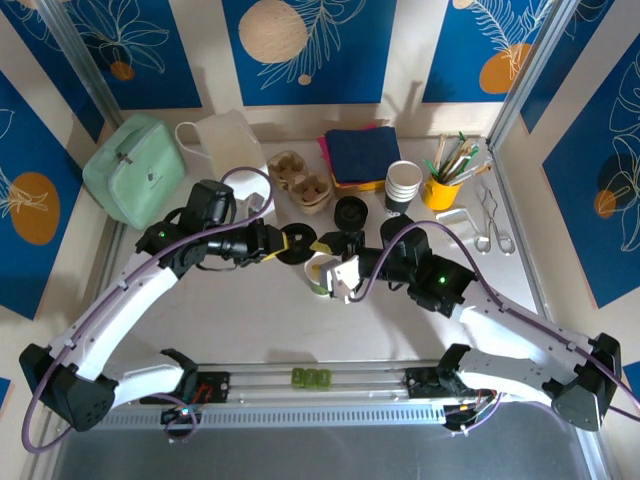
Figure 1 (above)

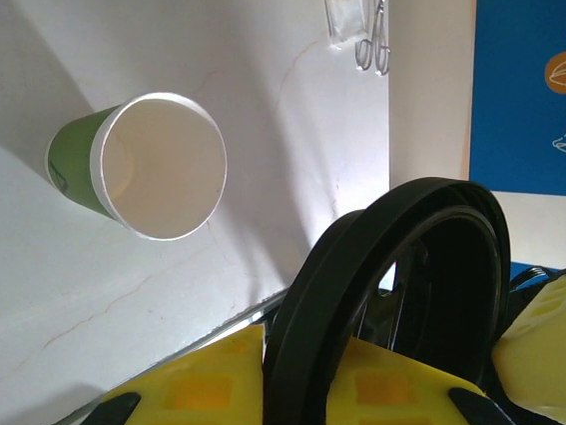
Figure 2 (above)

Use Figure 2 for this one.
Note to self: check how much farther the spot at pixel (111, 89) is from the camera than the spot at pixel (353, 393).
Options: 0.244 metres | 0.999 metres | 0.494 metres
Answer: 0.244 metres
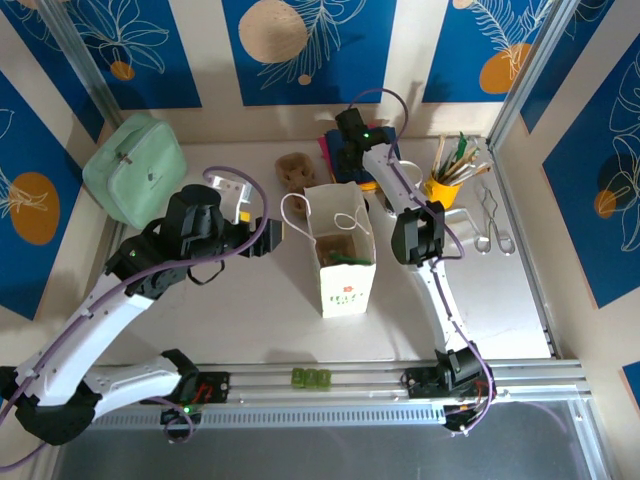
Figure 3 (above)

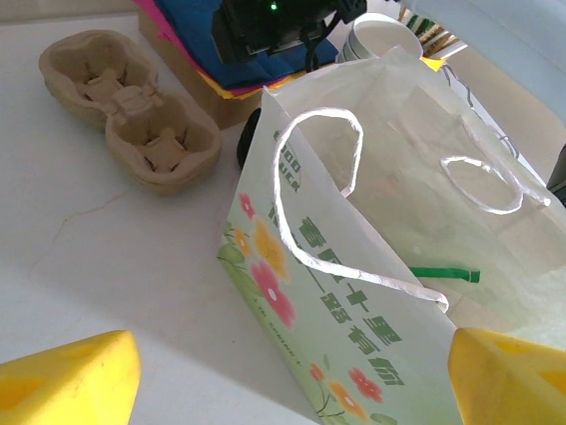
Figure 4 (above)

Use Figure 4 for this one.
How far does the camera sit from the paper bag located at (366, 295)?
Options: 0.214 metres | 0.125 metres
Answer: 0.214 metres
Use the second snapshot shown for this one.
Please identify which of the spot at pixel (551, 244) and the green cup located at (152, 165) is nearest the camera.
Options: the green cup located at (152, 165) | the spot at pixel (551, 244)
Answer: the green cup located at (152, 165)
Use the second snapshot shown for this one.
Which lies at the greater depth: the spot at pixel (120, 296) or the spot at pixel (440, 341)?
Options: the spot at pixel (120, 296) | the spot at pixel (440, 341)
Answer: the spot at pixel (120, 296)
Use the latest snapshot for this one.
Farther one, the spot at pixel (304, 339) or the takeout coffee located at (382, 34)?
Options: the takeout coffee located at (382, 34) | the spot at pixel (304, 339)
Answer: the takeout coffee located at (382, 34)
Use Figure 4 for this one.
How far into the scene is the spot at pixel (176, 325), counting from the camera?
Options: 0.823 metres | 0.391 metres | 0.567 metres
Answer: 0.391 metres
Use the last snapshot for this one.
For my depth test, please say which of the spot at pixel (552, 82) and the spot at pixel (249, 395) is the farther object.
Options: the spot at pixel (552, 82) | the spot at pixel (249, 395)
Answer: the spot at pixel (249, 395)
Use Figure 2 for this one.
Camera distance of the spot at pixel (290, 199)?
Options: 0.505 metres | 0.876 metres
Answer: 0.505 metres
